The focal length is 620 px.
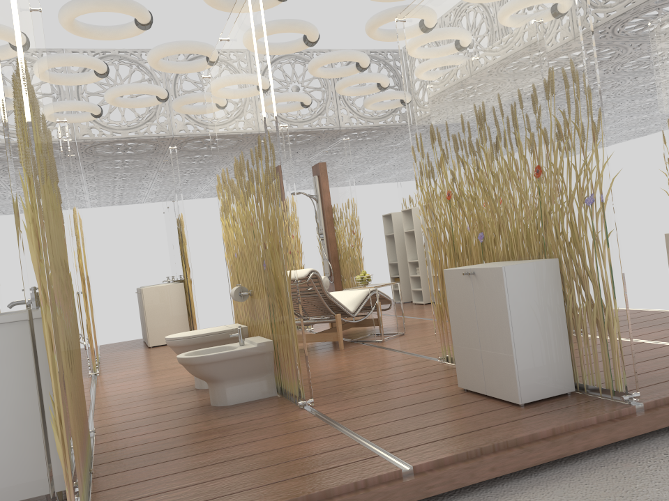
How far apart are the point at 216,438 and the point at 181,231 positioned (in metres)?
5.20

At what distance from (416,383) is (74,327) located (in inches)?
82.8

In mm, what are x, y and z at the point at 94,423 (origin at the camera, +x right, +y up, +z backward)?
(-1575, -1136, -4069)

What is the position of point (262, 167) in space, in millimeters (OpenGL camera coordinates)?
(-450, 520, -3885)

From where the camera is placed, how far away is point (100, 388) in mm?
5441

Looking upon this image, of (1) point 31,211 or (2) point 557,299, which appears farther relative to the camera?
(2) point 557,299

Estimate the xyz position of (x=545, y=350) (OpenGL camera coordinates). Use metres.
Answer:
(1.10, -0.52, -3.21)

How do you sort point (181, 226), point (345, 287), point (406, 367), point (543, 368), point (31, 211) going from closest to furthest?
point (31, 211) < point (543, 368) < point (406, 367) < point (181, 226) < point (345, 287)

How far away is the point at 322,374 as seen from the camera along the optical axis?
15.6ft

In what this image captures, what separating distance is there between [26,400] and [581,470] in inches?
90.0

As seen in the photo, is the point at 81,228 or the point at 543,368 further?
the point at 81,228

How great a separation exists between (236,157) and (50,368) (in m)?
2.66

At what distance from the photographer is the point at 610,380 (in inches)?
119

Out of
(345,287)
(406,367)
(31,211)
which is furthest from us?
(345,287)

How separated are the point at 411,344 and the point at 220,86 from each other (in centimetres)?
279

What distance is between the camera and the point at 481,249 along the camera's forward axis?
12.9ft

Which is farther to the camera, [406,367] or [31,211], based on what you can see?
[406,367]

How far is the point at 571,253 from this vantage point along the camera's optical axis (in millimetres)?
3182

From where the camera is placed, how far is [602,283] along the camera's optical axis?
3.01 meters

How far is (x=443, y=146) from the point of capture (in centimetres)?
422

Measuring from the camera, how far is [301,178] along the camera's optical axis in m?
14.4

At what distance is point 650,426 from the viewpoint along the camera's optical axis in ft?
9.46

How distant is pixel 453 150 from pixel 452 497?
2.32 meters
